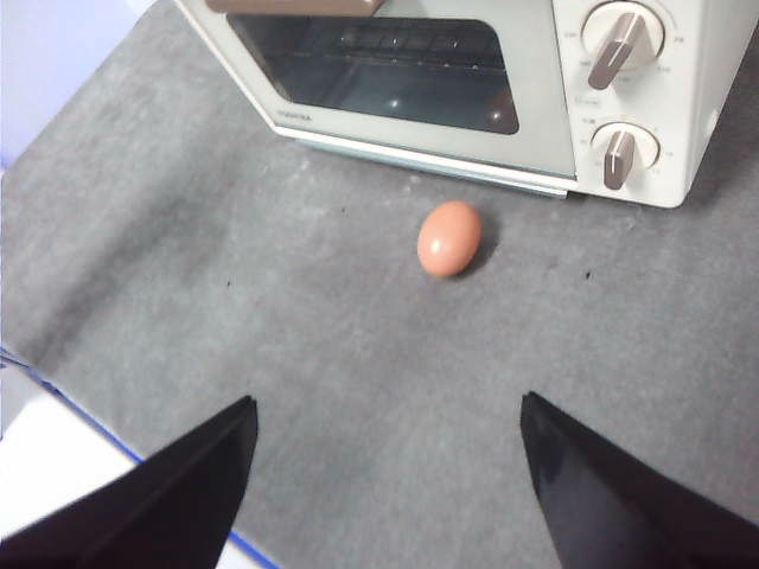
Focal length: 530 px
Where does the toaster oven at (554, 97) sit, left or right, with respect to the gripper?

right

In the left-right direction, how far is the egg at (452, 228) from the fingers in millimetres?

right: 44

How far do you have to raise or lower the gripper, in its own frame, to point straight at the toaster oven at (554, 97) in millimetres?

up: 60

Approach-axis distance from fingertips to the toaster oven at (554, 97), please. Answer in millimetres.

214

